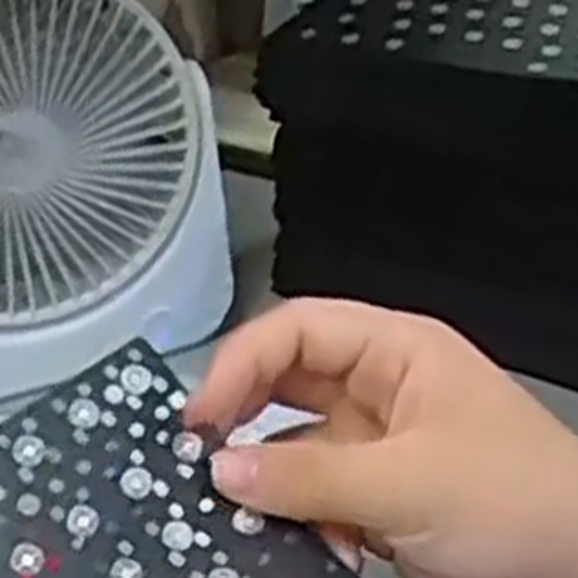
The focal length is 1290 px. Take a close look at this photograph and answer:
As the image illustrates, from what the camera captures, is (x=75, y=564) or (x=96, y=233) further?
(x=96, y=233)

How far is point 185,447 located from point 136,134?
0.273 m

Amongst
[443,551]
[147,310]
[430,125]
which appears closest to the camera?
[443,551]

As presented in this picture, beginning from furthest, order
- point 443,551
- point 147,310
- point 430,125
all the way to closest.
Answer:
point 147,310 > point 430,125 > point 443,551

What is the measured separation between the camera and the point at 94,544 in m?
0.356

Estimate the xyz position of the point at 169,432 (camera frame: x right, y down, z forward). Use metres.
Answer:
(-0.035, 0.042, 0.378)

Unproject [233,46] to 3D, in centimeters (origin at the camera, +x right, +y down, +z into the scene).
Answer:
(-4.7, -20.5, 111.2)

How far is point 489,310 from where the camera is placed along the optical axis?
2.041 ft

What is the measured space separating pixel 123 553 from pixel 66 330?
0.296m

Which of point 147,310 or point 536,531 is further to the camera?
point 147,310

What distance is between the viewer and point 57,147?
0.593 m

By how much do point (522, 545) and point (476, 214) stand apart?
0.879 feet

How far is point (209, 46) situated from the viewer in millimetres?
1119

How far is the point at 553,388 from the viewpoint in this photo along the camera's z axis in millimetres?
634

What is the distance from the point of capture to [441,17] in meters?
0.625

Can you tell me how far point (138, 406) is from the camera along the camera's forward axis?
0.377 metres

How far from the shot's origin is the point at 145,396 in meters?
0.379

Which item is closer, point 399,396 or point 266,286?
point 399,396

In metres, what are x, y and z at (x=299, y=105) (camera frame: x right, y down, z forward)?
(0.005, -0.089, 0.631)

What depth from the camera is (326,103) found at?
62.3 cm

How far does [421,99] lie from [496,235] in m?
0.071

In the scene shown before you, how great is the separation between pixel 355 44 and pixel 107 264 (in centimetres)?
16.0

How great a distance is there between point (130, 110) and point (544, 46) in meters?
0.193
